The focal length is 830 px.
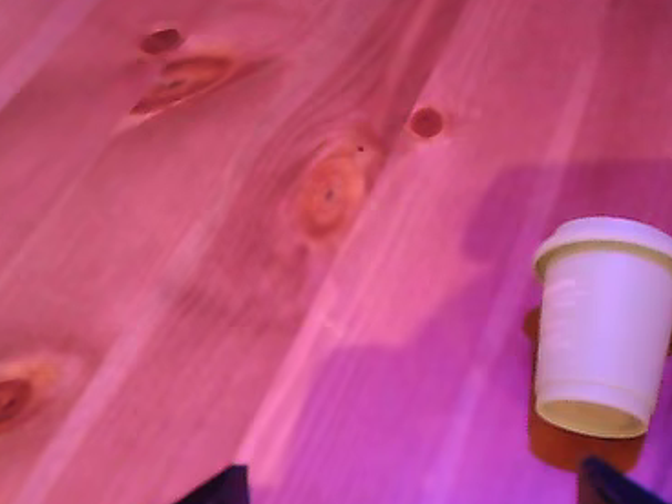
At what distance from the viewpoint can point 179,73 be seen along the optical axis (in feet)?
0.98

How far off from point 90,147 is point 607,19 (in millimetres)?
178

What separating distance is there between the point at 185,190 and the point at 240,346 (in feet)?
0.21

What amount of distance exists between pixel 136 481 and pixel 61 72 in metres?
0.17

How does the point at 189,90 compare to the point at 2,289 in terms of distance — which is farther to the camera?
the point at 189,90

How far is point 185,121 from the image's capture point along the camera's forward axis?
282mm

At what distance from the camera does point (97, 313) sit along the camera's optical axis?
0.23 metres

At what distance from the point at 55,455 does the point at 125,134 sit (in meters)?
0.12

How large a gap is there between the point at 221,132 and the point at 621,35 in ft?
0.44

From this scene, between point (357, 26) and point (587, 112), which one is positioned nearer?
point (587, 112)

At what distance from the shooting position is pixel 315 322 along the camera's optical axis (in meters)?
0.22

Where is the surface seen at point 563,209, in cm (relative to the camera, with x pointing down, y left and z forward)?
(-1.2, -6.4, 23.2)

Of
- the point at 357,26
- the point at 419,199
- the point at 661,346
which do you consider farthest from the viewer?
the point at 357,26

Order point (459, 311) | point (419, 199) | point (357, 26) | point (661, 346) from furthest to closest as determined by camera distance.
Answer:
point (357, 26), point (419, 199), point (459, 311), point (661, 346)

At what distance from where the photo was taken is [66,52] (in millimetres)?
317

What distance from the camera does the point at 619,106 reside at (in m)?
0.26

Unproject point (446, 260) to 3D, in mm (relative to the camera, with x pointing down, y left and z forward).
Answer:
(2, -30, 228)

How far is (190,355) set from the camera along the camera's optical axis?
0.723ft

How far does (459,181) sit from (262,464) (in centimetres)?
10.2

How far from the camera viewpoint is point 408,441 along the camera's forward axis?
0.20 m

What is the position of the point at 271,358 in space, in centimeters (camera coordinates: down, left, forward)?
(2.8, 1.7, 21.6)

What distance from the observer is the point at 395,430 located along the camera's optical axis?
7.76 inches
